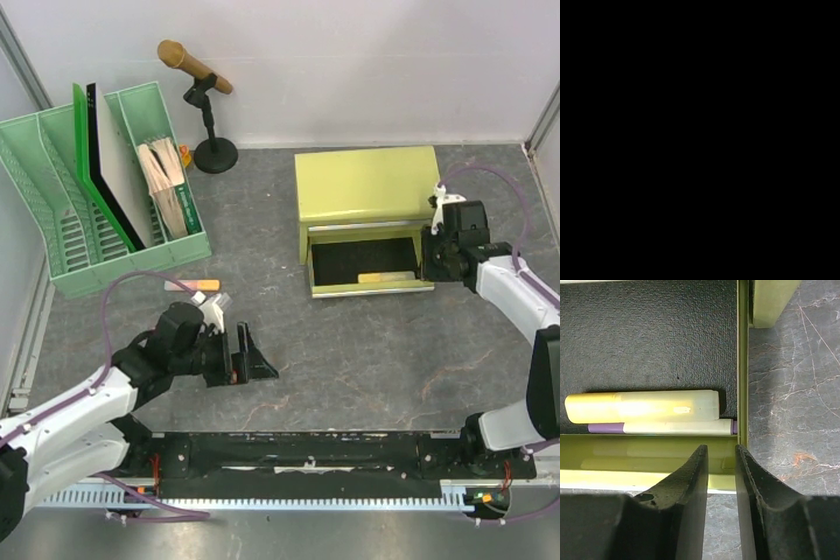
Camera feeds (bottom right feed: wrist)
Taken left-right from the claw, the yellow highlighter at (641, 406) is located 60 mm to the left.
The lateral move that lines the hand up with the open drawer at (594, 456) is 92 mm to the left.
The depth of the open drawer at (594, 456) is 181 mm.
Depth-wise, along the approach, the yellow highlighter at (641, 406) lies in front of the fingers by 45 mm.
